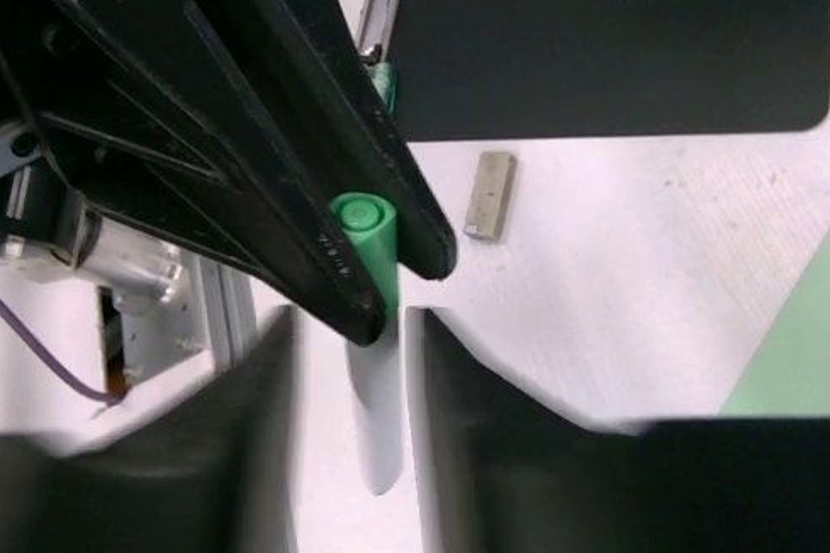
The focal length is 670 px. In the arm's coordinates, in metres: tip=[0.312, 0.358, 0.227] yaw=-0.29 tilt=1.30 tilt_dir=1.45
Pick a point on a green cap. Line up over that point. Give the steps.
Green cap: at (367, 216)
Going straight down, the gripper lands at: (357, 321)
Error right in the picture ≈ 0.022 m
Error up in the picture ≈ 0.009 m
Picture right, in the arm's axes = (cos(yaw), sin(yaw)) = (cos(-0.29), sin(-0.29)) = (0.958, -0.286)
Picture up, in the arm's axes = (-sin(yaw), cos(yaw)) = (0.286, 0.958)
Move = error right · picture right + error up · picture up = 0.022 · (0.958, -0.286) + 0.009 · (0.286, 0.958) = (0.024, 0.002) m
Goal = tip + move = (0.312, 0.358) + (0.024, 0.002) = (0.336, 0.360) m
Distance to move = √(0.024² + 0.002²) = 0.024 m
Already lined up (within 0.02 m)? 0.024 ≥ 0.02, so no
